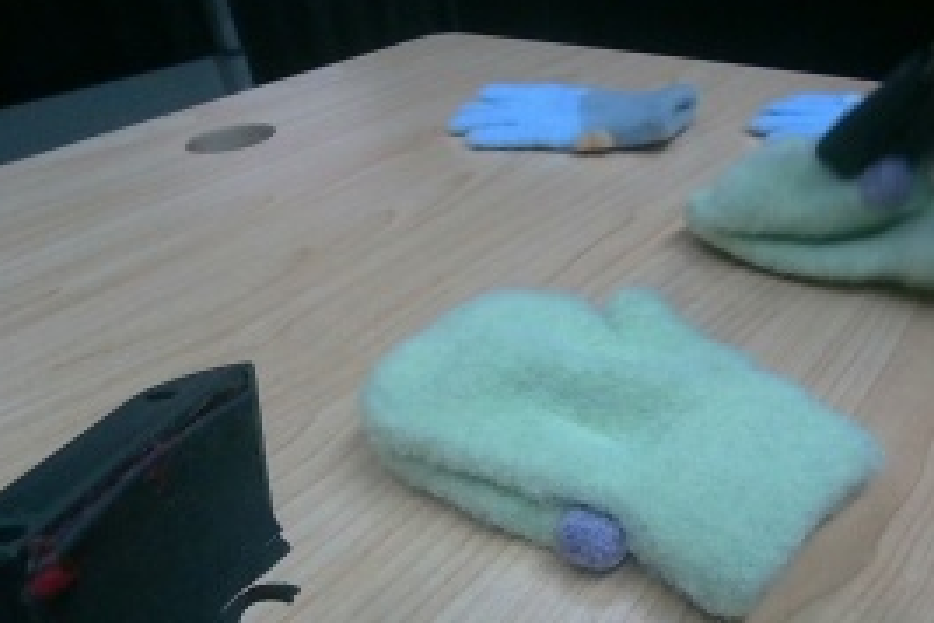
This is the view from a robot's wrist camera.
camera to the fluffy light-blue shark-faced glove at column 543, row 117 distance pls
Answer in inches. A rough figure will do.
15 in
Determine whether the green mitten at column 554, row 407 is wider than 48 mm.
yes
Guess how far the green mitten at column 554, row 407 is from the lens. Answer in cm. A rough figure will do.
18 cm
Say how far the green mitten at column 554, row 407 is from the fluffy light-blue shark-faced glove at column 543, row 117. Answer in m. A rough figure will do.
0.25 m
